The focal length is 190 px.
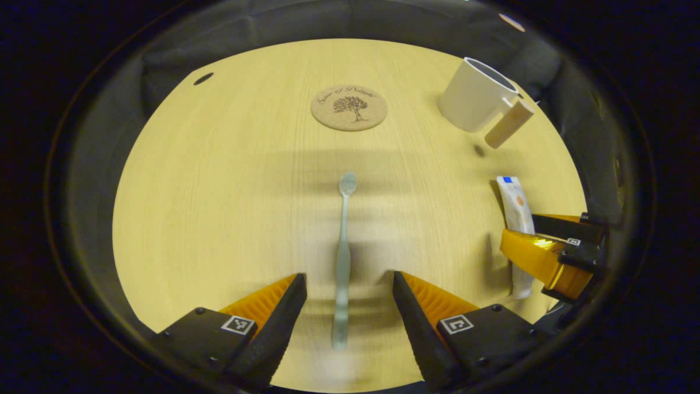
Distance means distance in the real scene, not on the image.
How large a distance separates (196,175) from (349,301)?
23.1 centimetres

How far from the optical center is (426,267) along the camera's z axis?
152 millimetres

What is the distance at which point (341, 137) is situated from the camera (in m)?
0.191

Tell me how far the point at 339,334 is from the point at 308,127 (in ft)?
0.784

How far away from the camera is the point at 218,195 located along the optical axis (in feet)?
0.532

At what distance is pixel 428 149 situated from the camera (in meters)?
0.194

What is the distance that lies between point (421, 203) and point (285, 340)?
0.170 metres

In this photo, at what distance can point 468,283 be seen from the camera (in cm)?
14.8

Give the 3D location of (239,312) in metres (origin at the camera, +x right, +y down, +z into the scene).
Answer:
(-0.065, 0.075, 0.074)

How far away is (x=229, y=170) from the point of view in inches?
6.76

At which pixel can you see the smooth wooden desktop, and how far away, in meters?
(221, 178), 0.169 meters

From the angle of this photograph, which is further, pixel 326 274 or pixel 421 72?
pixel 421 72

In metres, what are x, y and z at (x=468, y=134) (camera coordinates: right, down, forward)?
(0.165, -0.100, 0.210)

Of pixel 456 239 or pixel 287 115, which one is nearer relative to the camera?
pixel 456 239

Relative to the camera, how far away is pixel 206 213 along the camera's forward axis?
155 millimetres

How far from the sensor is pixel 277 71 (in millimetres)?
239

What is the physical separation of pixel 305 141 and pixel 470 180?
19.3cm

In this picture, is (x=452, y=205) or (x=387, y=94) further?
(x=387, y=94)

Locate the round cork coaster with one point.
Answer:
[349, 107]

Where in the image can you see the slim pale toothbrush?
(343, 254)
